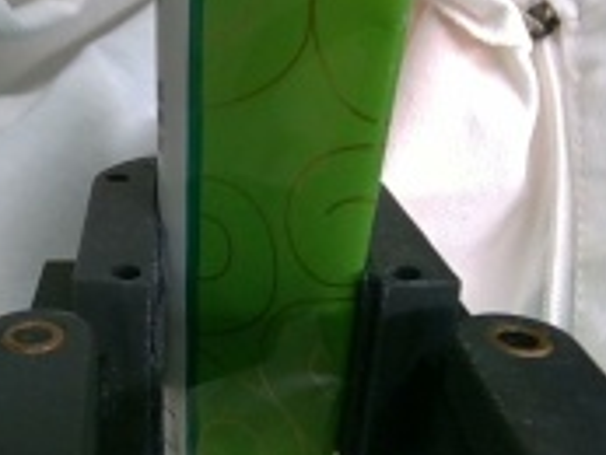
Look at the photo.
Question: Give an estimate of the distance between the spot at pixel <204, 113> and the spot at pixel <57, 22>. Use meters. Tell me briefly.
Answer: Best guess: 0.117 metres.

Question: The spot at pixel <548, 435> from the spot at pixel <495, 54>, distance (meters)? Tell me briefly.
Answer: Roughly 0.157 metres.

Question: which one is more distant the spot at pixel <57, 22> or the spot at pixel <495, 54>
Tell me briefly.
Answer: Looks like the spot at pixel <495, 54>.

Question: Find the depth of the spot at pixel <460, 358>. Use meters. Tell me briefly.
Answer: Around 0.079 metres.

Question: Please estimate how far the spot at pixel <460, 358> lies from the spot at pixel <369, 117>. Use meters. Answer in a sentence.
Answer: They're about 0.026 metres apart.

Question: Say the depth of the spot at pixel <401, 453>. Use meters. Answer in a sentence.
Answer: The spot at pixel <401, 453> sits about 0.090 metres away.

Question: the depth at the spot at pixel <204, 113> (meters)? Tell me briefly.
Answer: Around 0.076 metres.

